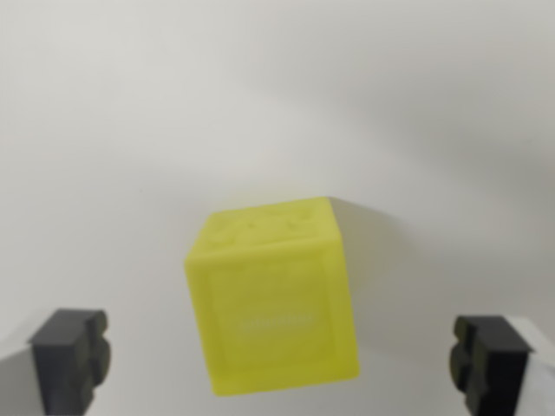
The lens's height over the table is 7.3 inches.
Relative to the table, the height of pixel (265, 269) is 1.9 inches.
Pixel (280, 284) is 2.0 inches above the table.
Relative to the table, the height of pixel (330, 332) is 2.0 inches.
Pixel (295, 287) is 2.0 inches above the table.
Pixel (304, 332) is 2.0 inches above the table.
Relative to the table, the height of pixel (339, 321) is 2.0 inches.
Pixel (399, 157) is 0.0 inches above the table.
